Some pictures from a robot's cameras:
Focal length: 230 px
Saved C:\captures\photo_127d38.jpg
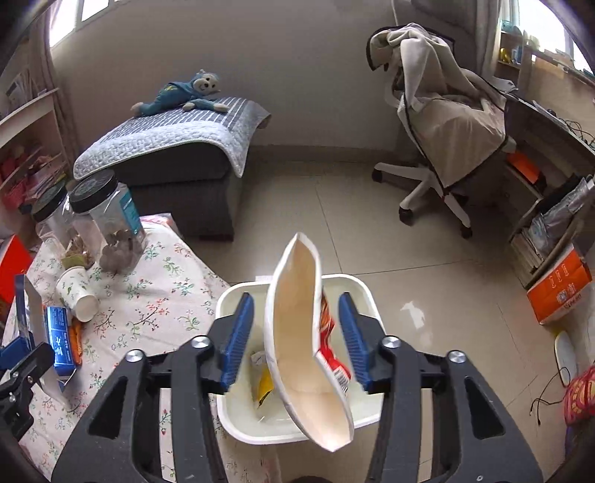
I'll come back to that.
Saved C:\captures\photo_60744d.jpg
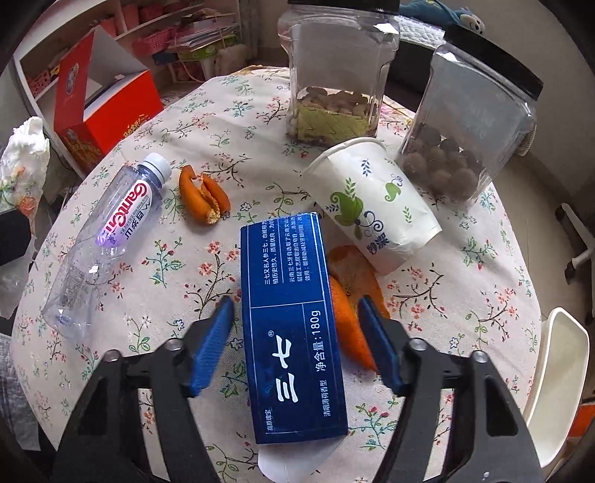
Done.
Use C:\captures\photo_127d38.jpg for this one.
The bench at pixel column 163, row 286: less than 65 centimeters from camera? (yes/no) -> Yes.
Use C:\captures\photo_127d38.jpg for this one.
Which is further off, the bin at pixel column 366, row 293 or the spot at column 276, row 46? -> The spot at column 276, row 46.
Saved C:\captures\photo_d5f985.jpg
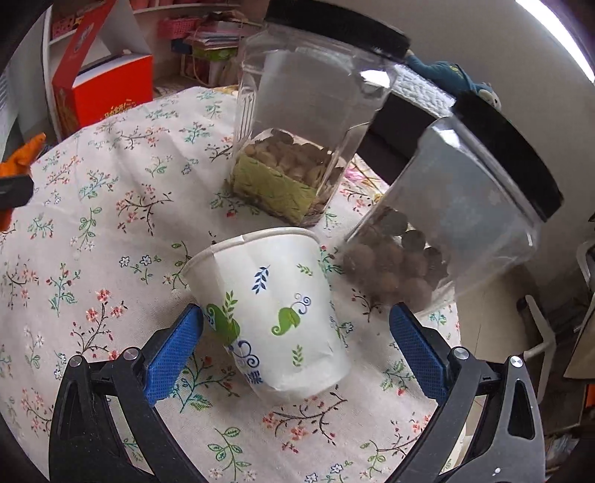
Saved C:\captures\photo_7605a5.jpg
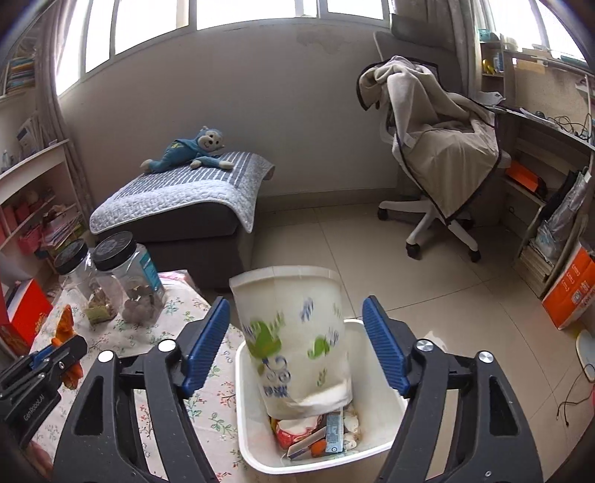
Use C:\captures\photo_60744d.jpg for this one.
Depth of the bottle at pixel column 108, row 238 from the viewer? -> 12.5 centimeters.
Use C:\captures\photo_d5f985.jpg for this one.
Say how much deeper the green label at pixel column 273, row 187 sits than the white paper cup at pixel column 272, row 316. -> 7.6 centimeters.
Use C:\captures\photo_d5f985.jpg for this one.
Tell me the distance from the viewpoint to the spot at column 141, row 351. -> 6.5 centimeters.
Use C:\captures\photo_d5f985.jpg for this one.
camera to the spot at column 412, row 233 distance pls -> 12.4 centimeters.
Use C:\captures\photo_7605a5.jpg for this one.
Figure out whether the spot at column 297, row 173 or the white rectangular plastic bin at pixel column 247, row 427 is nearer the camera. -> The white rectangular plastic bin at pixel column 247, row 427.
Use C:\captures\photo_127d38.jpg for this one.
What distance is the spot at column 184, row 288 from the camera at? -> 31.6 centimeters.
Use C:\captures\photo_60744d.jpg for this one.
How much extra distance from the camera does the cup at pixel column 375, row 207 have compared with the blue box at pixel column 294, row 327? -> 3.2 centimeters.
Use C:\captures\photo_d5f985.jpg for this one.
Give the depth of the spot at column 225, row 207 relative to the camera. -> 18.2 centimeters.
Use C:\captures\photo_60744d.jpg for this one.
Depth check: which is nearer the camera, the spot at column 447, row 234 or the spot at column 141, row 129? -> The spot at column 447, row 234.
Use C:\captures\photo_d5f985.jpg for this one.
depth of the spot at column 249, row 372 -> 8.8 centimeters.
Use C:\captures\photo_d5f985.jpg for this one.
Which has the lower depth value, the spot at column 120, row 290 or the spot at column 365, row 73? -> The spot at column 365, row 73.
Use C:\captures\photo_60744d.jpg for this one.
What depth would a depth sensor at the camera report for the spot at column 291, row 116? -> 20.8 centimeters.
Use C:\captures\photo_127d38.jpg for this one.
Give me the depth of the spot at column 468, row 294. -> 63.5 centimeters.
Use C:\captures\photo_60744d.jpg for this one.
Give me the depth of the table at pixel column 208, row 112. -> 25.9 centimeters.
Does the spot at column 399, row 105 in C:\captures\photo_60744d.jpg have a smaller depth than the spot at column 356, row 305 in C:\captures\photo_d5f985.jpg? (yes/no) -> No.
